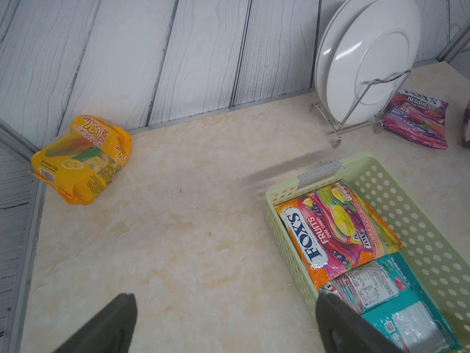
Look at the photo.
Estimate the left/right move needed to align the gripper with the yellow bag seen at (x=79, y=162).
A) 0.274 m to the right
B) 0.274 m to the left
B) 0.274 m to the left
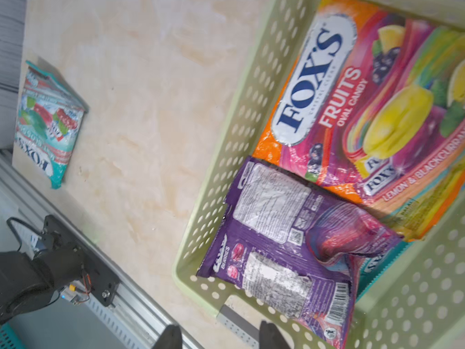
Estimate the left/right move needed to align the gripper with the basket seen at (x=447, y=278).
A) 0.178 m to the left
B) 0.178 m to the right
B) 0.178 m to the right
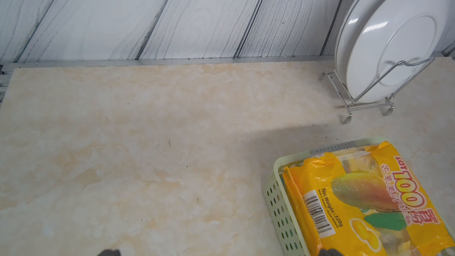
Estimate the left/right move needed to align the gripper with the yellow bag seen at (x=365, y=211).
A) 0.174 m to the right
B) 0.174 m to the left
A) 0.174 m to the right
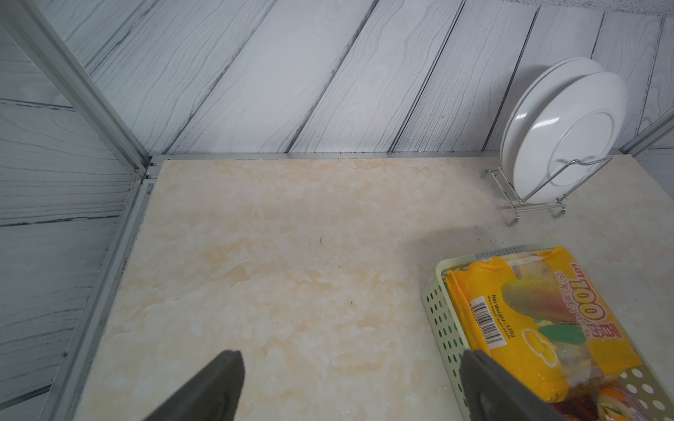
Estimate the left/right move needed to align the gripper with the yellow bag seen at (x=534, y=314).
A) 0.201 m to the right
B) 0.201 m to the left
A) 0.201 m to the right
